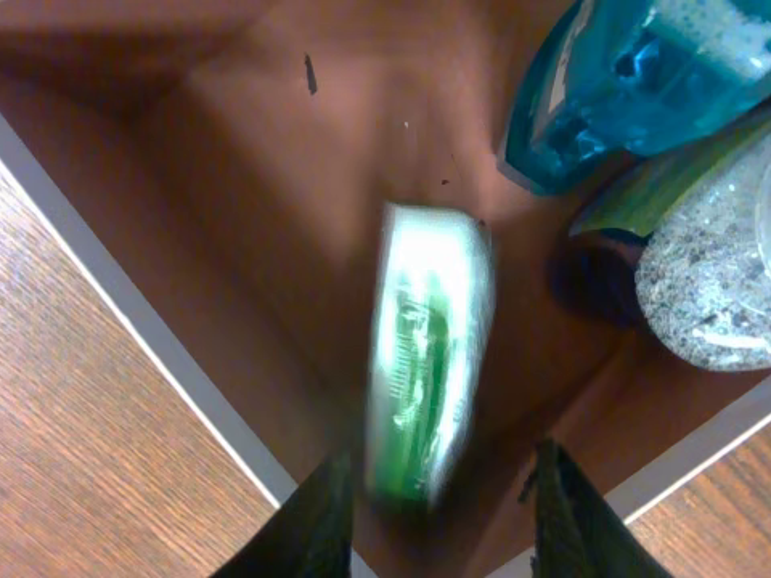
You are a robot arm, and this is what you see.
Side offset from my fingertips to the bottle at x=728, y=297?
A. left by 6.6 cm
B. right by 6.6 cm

B

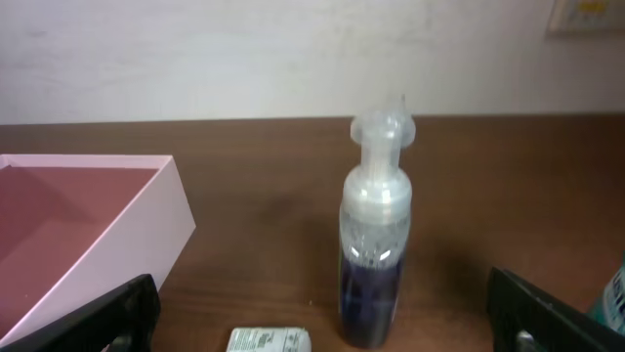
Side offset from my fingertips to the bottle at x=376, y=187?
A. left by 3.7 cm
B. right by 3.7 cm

B

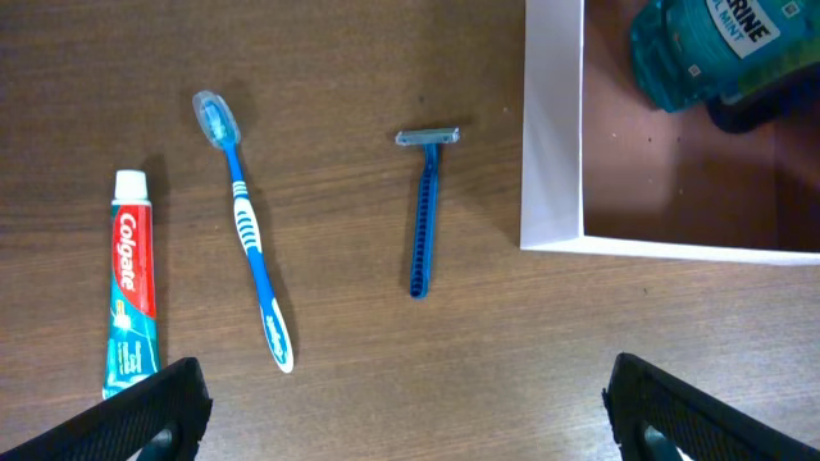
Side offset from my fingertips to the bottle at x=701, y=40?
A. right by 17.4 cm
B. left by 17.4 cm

A

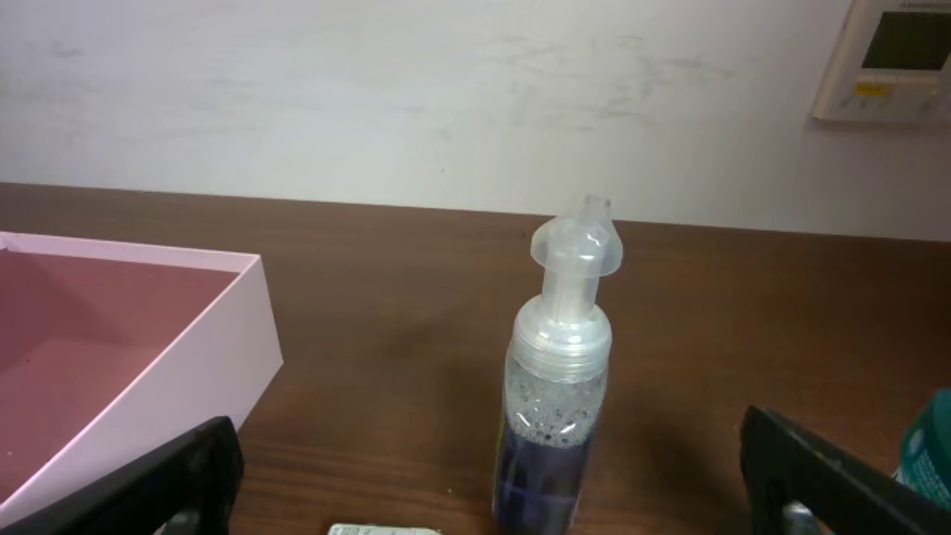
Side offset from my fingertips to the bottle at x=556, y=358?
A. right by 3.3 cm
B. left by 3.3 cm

A

